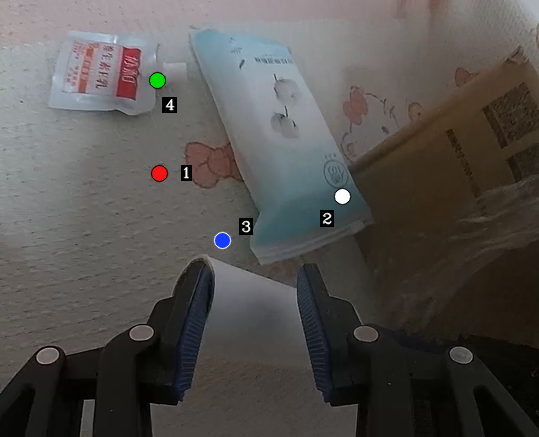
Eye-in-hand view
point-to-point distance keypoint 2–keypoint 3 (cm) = 8.8
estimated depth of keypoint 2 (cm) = 22.1
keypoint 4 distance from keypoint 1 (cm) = 7.0
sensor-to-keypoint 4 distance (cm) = 20.7
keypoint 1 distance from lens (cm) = 20.7
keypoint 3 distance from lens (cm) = 21.8
